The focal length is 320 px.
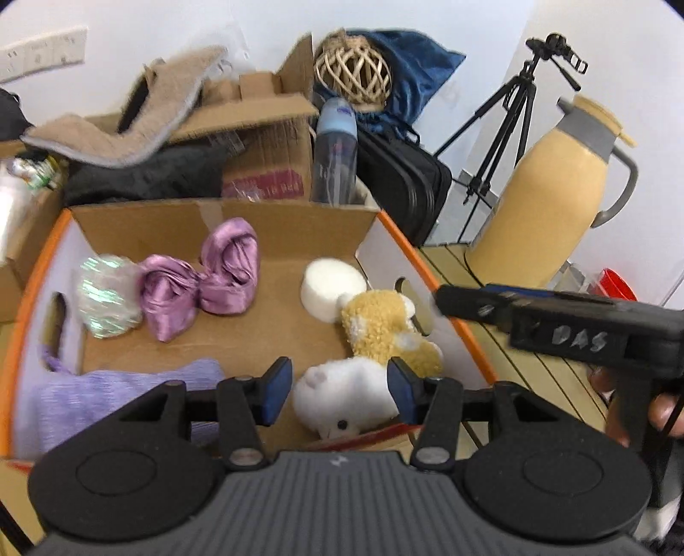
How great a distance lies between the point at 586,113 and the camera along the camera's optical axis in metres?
0.259

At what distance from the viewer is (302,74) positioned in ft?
1.446

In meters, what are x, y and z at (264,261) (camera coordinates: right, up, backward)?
(-0.079, 0.026, -0.325)

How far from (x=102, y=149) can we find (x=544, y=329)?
431 mm

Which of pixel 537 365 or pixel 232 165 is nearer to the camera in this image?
pixel 537 365

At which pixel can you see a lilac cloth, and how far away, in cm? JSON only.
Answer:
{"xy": [111, 399], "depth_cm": 13.5}

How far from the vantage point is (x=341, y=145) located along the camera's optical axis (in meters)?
0.461

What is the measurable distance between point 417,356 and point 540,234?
256 mm

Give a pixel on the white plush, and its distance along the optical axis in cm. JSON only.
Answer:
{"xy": [342, 396], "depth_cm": 19.0}

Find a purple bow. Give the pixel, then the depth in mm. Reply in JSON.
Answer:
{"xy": [205, 278], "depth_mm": 246}

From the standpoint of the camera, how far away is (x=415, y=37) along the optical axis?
0.580 metres

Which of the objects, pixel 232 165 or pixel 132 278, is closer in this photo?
pixel 132 278

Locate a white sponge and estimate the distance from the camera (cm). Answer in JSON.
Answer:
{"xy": [331, 284], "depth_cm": 28.5}

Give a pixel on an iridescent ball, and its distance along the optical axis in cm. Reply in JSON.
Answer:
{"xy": [107, 296], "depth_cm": 18.8}

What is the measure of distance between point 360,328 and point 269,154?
0.312m

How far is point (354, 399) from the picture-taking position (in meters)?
0.190

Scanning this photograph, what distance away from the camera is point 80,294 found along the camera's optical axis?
0.180 metres

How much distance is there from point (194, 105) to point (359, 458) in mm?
453

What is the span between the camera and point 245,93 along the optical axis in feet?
1.813

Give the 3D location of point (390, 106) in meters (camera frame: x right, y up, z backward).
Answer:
(0.118, 0.423, -0.665)

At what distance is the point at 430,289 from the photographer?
10.64 inches

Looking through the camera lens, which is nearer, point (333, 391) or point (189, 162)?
point (333, 391)
